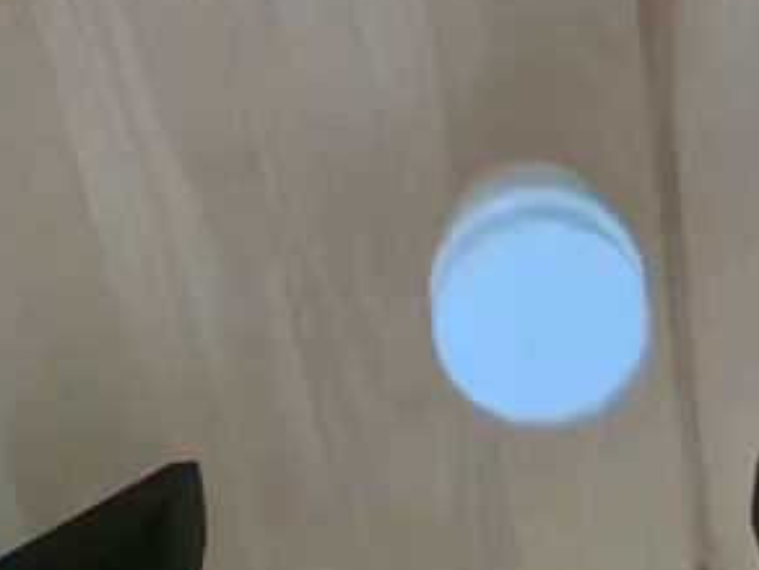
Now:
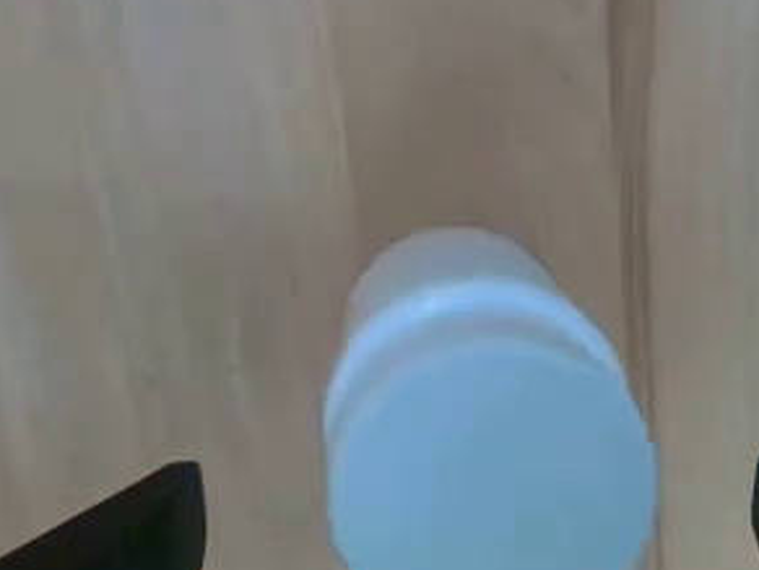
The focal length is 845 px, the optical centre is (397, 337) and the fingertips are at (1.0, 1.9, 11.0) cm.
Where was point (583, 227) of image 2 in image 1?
[627, 166]
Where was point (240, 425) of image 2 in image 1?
[369, 327]
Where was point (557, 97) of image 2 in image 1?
[603, 63]
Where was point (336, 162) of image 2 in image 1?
[435, 121]
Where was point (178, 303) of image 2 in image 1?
[321, 236]
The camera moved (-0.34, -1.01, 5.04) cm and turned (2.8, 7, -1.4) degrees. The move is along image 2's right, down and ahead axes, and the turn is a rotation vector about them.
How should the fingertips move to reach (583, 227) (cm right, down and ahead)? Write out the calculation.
Same point in image 1: (627, 166)
Lens distortion: small
Without the rotation = (627, 166) rotated by (-2.8, -7, 1.4) degrees = (521, 217)
Disparity in x = 521 - 583 = -62 px
Pixels from centre = 521 - 397 = 124 px
Depth = (focal length · move right - pixels from centre · move ahead) / disparity = (845 · (-0.34) - 124 · 5.04) / (-62) = (-287.3 - 624.96) / (-62) = -912.26 / (-62) = 14.7 cm
Right of the camera = (x - centre x) · depth / focal length = (583 - 397) · 14.7 / 845 = 3.2 cm
Down from the camera = (y - centre y) · depth / focal length = (227 - 337) · 14.7 / 845 = -1.9 cm
Offset = (right, down, depth) - fingertips = (3.2, -1.9, 14.7) - (1.0, 1.9, 11.0) = (2.2, -3.8, 3.7) cm
Would closing now pinch that exact spot? no
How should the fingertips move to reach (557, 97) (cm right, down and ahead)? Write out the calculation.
Same point in image 1: (603, 63)
Lens distortion: small
Without the rotation = (603, 63) rotated by (-2.8, -7, 1.4) degrees = (500, 117)
Disparity in x = 500 - 557 = -57 px
Pixels from centre = 500 - 397 = 103 px
Depth = (focal length · move right - pixels from centre · move ahead) / disparity = (845 · (-0.34) - 103 · 5.04) / (-57) = (-287.3 - 519.12) / (-57) = -806.42 / (-57) = 14.1 cm
Right of the camera = (x - centre x) · depth / focal length = (557 - 397) · 14.1 / 845 = 2.7 cm
Down from the camera = (y - centre y) · depth / focal length = (97 - 337) · 14.1 / 845 = -4.0 cm
Offset = (right, down, depth) - fingertips = (2.7, -4.0, 14.1) - (1.0, 1.9, 11.0) = (1.7, -5.9, 3.1) cm
Would closing now pinch that exact spot? no
